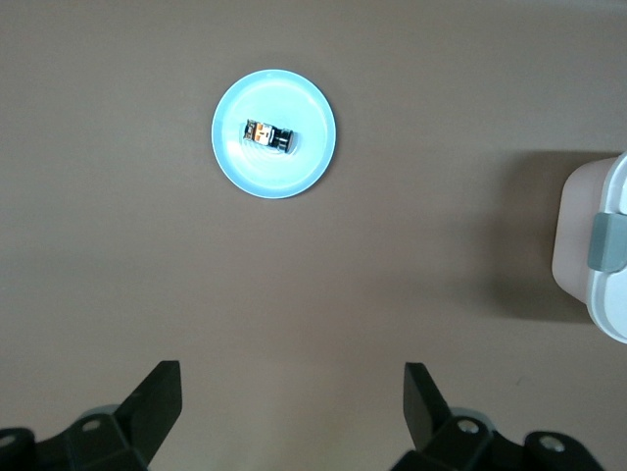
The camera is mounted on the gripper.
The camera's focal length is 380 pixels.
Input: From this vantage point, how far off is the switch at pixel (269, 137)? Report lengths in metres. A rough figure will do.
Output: Looks like 0.54m.
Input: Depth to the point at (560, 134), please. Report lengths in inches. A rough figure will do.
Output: Depth: 22in.
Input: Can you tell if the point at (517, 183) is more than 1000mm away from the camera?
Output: Nope.
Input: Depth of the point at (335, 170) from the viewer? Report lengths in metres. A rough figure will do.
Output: Approximately 0.58m.
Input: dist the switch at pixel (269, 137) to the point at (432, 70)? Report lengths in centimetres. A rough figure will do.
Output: roughly 26cm
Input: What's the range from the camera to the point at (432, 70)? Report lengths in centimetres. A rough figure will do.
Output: Looks like 55cm.
